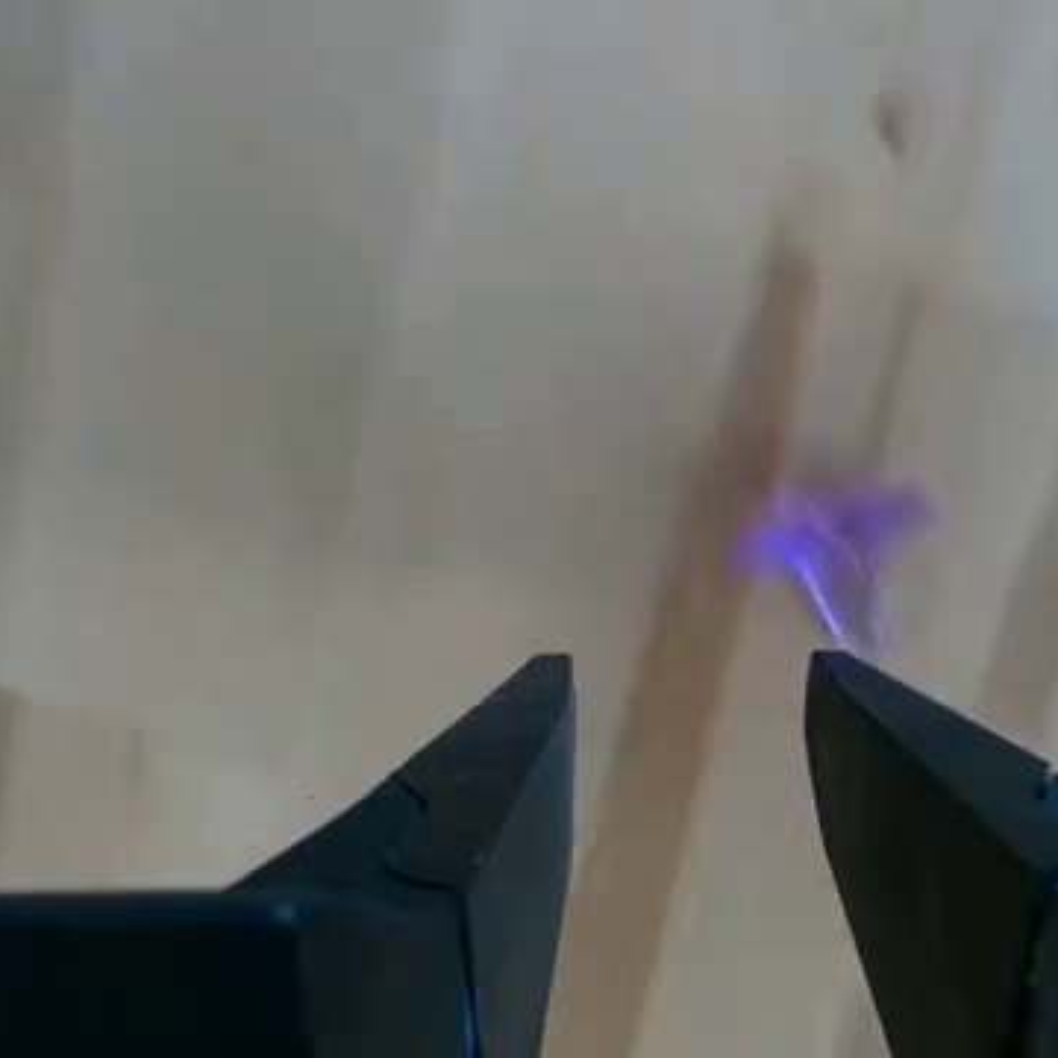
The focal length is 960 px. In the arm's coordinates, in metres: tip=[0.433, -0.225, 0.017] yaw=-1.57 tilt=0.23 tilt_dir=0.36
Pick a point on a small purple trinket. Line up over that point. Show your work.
Small purple trinket: at (824, 545)
Where the gripper would land: (706, 647)
Error right in the picture: about 0.015 m
Error up in the picture: about 0.015 m
Picture right, in the arm's axes = (cos(yaw), sin(yaw)) = (cos(-1.57), sin(-1.57)) = (0.001, -1.000)
Picture up, in the arm's axes = (-sin(yaw), cos(yaw)) = (1.000, 0.001)
Move = error right * picture right + error up * picture up = 0.015 * (0.001, -1.000) + 0.015 * (1.000, 0.001) = (0.015, -0.015) m
Target = tip + move = (0.433, -0.225) + (0.015, -0.015) = (0.448, -0.240) m
Distance to move = sqrt(0.015^2 + (-0.015)^2) = 0.021 m
Already lined up (within 0.02 m)? 0.021 >= 0.02, so no
